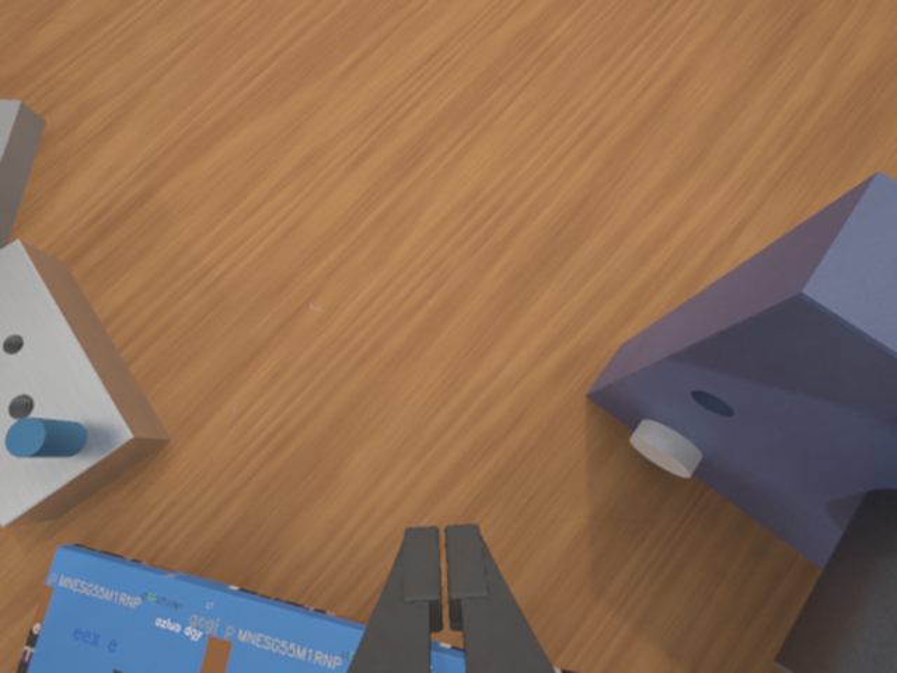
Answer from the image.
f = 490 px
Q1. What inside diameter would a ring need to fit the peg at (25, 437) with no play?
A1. 12 millimetres

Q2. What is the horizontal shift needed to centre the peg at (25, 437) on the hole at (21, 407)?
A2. 22 millimetres

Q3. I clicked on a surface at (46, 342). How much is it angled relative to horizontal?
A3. 0 degrees

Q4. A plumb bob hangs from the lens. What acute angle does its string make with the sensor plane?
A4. 76 degrees

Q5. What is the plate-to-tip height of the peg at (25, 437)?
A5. 18 millimetres

